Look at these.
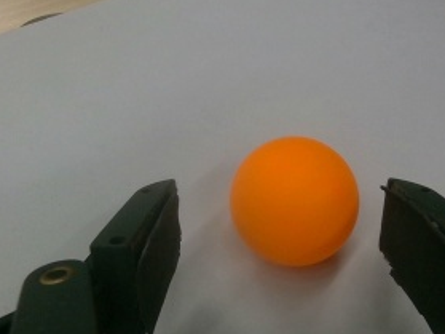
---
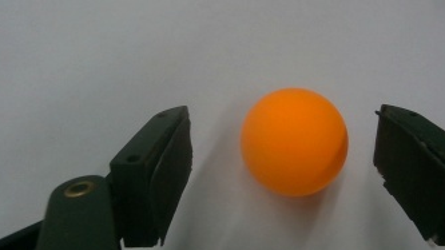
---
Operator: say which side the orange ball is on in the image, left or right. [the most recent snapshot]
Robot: Right
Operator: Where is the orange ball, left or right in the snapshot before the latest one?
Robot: Right
